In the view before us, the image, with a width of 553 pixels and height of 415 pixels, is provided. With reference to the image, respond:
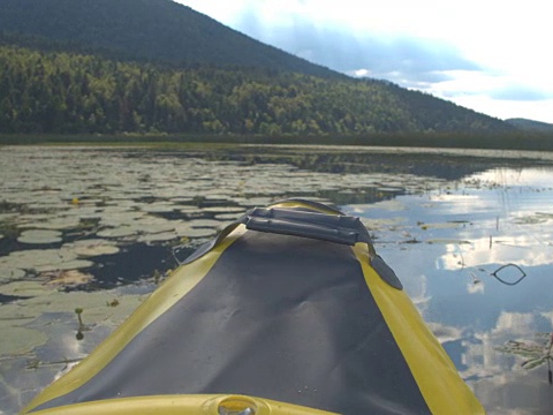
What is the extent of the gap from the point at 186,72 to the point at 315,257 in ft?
228

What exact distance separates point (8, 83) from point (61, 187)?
41597 mm

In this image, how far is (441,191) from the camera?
28.1 feet

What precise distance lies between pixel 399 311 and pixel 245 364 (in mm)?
501

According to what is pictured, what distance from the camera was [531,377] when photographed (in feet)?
7.21

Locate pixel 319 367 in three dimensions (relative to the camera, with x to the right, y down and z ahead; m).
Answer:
(0.09, 0.35, 1.22)

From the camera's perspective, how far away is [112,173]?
10658 mm

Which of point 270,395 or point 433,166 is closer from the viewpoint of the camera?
point 270,395

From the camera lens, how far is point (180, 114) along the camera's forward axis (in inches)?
2034

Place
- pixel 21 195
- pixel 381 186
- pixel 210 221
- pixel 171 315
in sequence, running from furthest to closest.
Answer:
pixel 381 186
pixel 21 195
pixel 210 221
pixel 171 315

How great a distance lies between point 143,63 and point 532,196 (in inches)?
2881

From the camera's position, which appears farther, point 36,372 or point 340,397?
point 36,372

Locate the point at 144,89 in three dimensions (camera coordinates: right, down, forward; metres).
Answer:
(-12.12, -10.86, 52.00)

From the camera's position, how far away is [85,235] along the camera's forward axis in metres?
4.69

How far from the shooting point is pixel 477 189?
9086 millimetres

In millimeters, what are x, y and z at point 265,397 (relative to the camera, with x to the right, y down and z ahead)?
(-22, 386, 1145)

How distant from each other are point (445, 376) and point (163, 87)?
5630cm

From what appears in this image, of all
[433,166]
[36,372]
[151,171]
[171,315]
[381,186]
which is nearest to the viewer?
[171,315]

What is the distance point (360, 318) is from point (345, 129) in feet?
212

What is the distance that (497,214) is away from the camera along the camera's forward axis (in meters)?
6.45

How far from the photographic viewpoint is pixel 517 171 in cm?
1288

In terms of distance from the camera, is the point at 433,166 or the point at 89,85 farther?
the point at 89,85

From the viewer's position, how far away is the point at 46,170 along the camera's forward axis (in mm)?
11083
